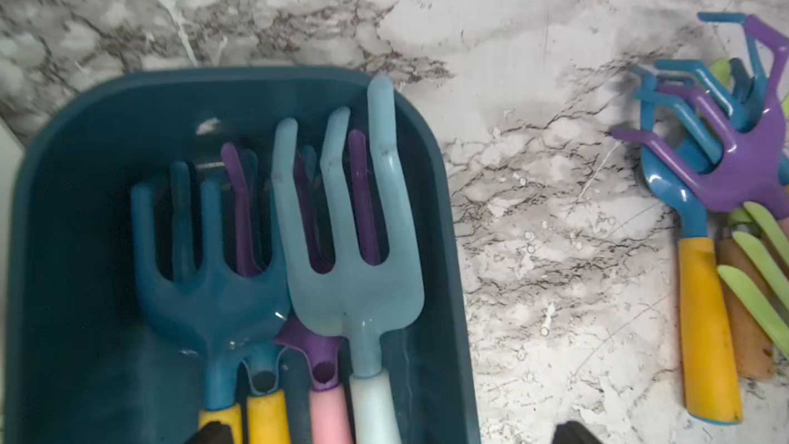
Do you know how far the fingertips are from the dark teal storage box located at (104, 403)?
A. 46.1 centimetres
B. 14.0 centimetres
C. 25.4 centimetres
B.
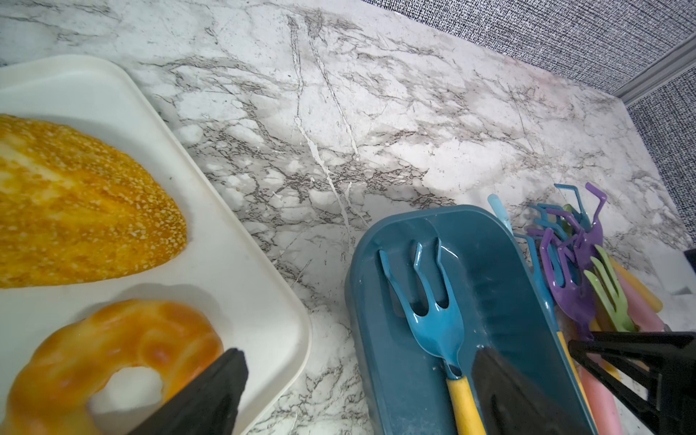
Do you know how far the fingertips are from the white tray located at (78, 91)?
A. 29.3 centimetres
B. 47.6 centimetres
A.
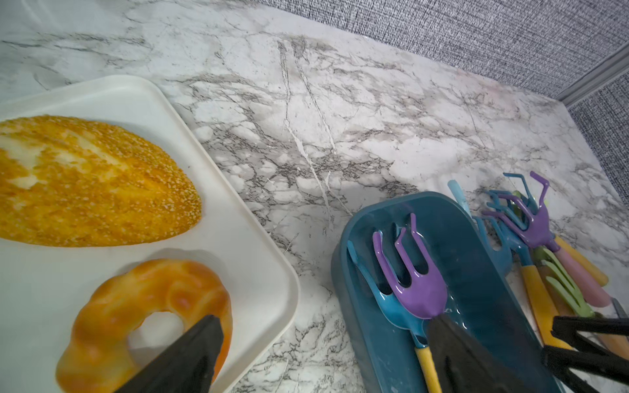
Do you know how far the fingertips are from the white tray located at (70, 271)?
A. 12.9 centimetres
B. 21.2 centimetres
B.
